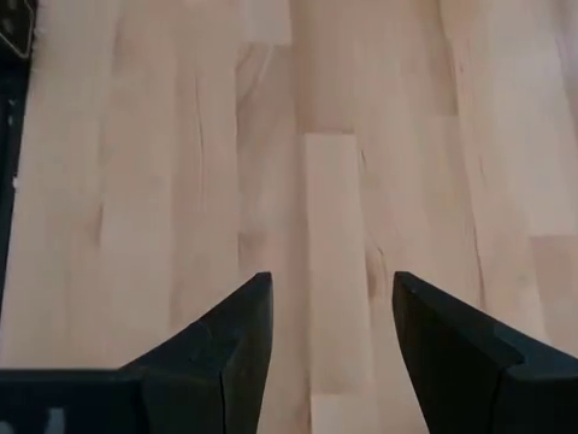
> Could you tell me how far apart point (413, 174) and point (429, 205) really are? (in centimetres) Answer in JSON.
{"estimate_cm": 2.7}
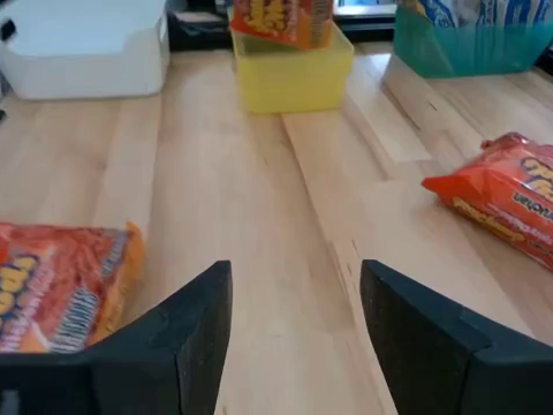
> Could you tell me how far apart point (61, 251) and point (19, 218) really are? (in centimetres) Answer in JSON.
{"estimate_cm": 11.2}
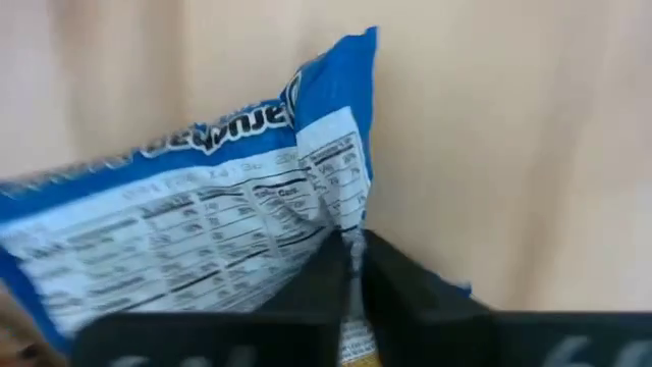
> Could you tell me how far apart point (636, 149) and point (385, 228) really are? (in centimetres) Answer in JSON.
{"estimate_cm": 8.6}
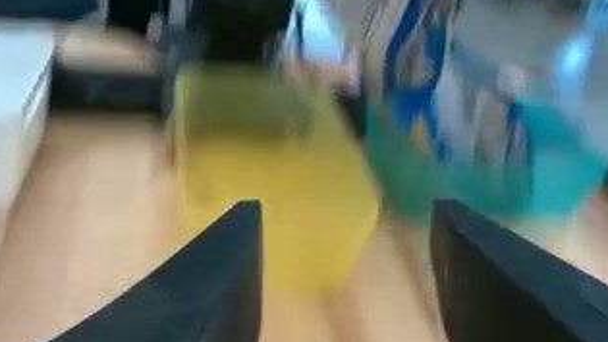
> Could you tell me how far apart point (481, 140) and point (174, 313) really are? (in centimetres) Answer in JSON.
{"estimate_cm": 44.4}
